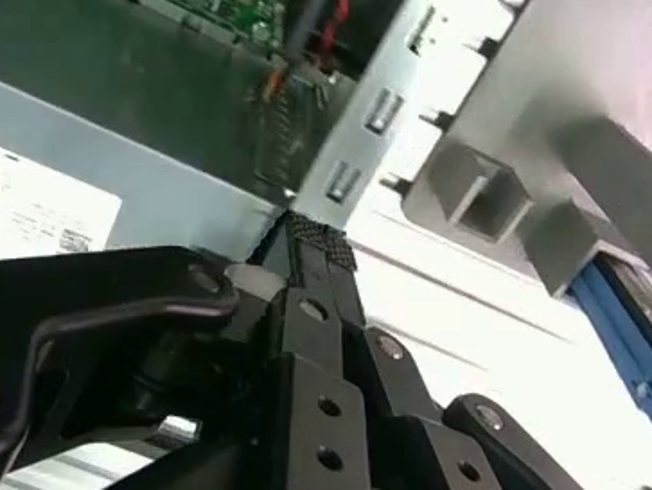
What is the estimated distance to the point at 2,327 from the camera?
3.17 inches

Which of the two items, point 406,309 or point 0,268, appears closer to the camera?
point 0,268

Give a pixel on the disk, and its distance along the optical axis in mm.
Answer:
(647,383), 290 mm

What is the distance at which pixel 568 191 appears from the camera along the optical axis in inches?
15.14

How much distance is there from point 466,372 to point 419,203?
0.124 m

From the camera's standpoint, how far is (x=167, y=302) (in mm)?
103

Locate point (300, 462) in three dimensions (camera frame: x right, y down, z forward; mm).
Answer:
(-3, 25, 81)

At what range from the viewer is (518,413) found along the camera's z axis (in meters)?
0.464

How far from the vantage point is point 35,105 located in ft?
0.643

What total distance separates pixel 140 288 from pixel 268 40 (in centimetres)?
25.0

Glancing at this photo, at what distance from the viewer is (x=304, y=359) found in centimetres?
10.3

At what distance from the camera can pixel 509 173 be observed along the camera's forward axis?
0.364 metres

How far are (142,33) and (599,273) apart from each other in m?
0.237

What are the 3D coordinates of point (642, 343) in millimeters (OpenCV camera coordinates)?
(131, 42, 307)

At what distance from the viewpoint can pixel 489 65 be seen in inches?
13.90

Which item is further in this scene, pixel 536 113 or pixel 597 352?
pixel 597 352

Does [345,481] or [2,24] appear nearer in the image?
[345,481]

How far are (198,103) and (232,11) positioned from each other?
8.7 centimetres
